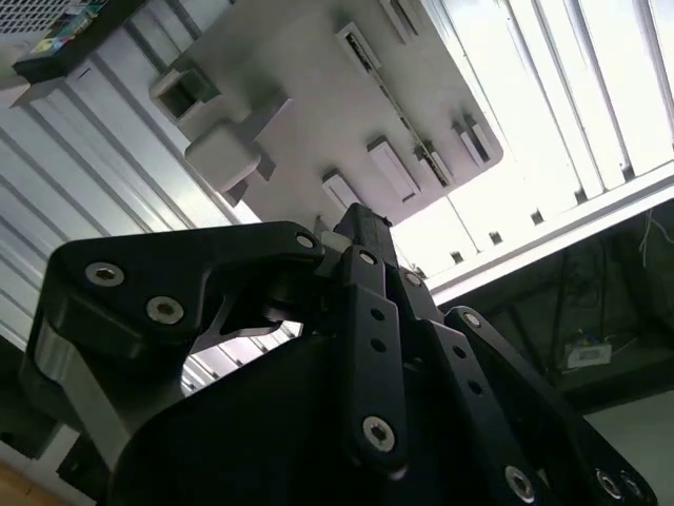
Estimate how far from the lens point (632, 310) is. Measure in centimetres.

The camera is 135.0 cm from point (632, 310).

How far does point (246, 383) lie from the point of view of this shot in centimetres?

7.4 cm.

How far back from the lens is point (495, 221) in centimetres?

About 38.3 cm.

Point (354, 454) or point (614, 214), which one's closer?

I'd say point (354, 454).

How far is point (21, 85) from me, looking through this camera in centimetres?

27.6 cm, roughly.

